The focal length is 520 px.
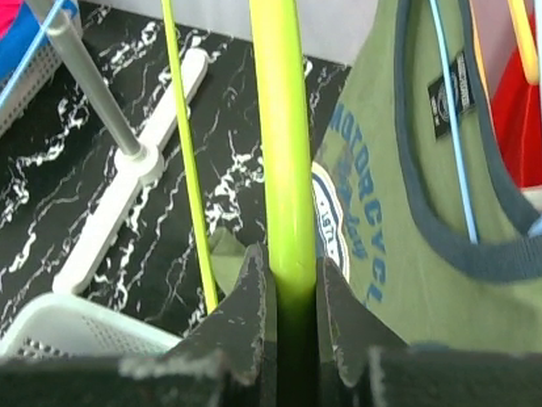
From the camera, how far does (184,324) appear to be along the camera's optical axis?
0.59 meters

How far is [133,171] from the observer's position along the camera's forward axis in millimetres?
657

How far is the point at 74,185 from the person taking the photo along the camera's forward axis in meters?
0.69

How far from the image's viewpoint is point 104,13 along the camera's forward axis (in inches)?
32.39

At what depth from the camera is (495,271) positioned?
0.20m

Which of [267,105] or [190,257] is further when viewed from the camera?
[190,257]

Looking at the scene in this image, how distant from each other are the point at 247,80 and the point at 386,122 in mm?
389

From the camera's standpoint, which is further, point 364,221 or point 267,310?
point 364,221

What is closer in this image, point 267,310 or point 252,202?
point 267,310

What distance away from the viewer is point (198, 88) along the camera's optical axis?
0.74 meters

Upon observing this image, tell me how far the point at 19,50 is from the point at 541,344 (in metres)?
0.68

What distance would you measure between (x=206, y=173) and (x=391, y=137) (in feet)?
1.15

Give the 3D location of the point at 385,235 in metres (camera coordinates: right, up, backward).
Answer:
(0.089, -0.025, -0.393)

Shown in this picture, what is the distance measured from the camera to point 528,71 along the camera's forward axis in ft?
0.68

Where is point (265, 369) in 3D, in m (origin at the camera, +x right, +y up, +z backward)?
(-0.001, -0.027, -0.084)

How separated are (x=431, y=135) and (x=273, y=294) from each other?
0.782ft

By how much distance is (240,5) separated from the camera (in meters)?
0.71

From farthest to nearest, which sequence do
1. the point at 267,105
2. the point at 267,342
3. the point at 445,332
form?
the point at 445,332 > the point at 267,105 > the point at 267,342

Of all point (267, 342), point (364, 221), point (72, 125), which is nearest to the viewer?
point (267, 342)

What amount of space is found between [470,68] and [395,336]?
220mm

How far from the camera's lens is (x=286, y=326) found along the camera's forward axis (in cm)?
11.3

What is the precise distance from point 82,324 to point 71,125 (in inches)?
12.66

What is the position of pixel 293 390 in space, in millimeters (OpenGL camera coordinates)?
(5, -40, -110)
